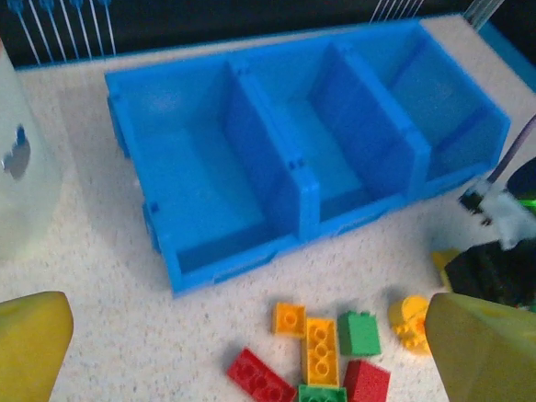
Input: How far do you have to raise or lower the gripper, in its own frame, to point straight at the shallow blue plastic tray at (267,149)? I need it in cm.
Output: 7.6 cm down.
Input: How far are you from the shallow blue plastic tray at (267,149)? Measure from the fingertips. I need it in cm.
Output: 31.0 cm.
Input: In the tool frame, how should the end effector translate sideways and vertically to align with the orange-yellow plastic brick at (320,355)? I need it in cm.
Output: 7.7 cm to the right, then 25.6 cm down.
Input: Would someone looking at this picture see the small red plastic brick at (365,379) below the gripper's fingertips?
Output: Yes.
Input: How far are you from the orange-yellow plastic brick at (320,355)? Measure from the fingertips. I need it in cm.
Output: 32.2 cm.
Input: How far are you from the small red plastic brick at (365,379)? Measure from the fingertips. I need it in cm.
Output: 32.3 cm.
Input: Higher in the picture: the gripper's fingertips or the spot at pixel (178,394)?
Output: The gripper's fingertips.
